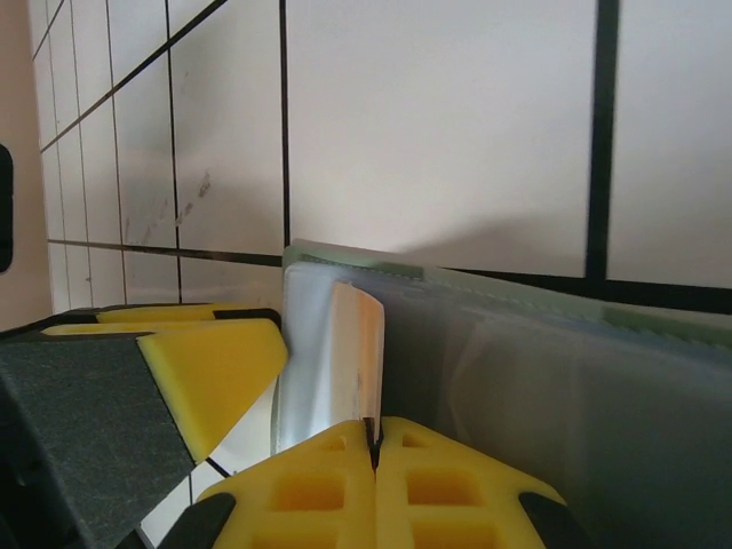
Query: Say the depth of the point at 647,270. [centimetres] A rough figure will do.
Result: That's 7 cm.
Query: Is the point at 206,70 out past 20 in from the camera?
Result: No
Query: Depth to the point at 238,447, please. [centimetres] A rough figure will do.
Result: Roughly 19 cm from the viewpoint.
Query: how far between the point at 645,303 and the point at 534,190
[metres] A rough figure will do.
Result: Roughly 0.03 m in a straight line.
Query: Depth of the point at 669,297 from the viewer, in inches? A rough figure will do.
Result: I'd estimate 3 in.
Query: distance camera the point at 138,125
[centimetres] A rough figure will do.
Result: 26 cm or so.
